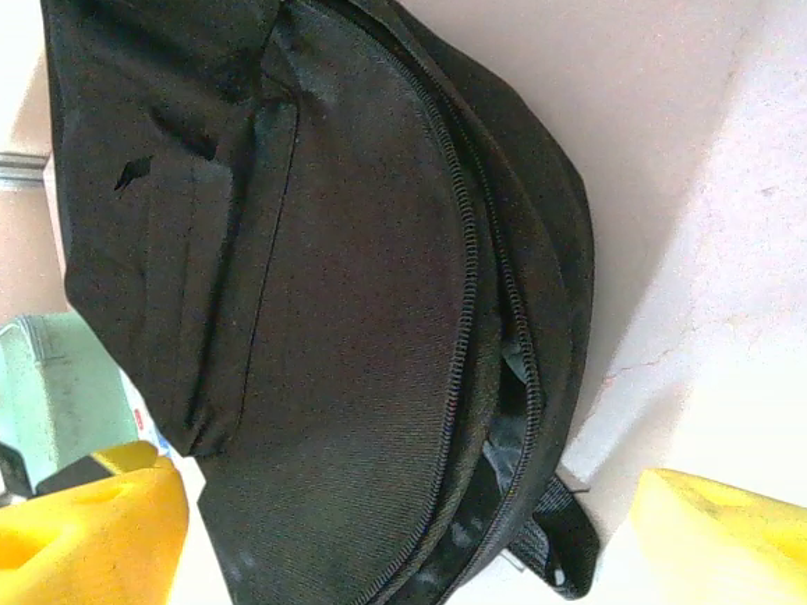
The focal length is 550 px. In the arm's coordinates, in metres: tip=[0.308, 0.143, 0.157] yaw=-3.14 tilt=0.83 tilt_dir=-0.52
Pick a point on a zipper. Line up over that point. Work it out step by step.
Zipper: at (459, 188)
Going straight down, the gripper lands at: (684, 368)
Offset right in the image: about -0.048 m
Offset up in the image: about 0.062 m
Image right, in the arm's axes = (cos(yaw), sin(yaw)) = (cos(-3.14), sin(-3.14)) = (-1.000, -0.002)
Image up, in the arm's axes = (-sin(yaw), cos(yaw)) = (0.002, -1.000)
Move = offset right * image right + offset up * image up = -0.048 * (-1.000, -0.002) + 0.062 * (0.002, -1.000) = (0.048, -0.062) m
Target = tip + move = (0.308, 0.143) + (0.048, -0.062) = (0.356, 0.081) m
Distance to move = sqrt(0.048^2 + (-0.062)^2) = 0.078 m
Already lined up (within 0.02 m)? 0.078 >= 0.02, so no
